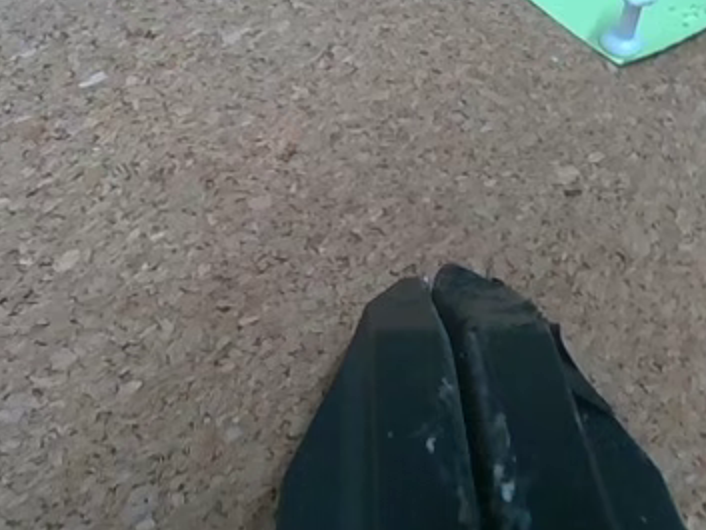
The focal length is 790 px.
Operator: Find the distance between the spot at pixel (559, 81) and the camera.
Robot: Roughly 13.6 cm
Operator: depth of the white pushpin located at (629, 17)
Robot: Roughly 13.7 cm
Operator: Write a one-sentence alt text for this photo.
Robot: A dark robot gripper points across a cork board towards a piece of green paper held by a pale pushpin.
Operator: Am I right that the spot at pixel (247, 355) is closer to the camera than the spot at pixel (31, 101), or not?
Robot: Yes
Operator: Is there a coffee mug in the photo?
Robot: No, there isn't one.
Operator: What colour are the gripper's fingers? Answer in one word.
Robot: Black
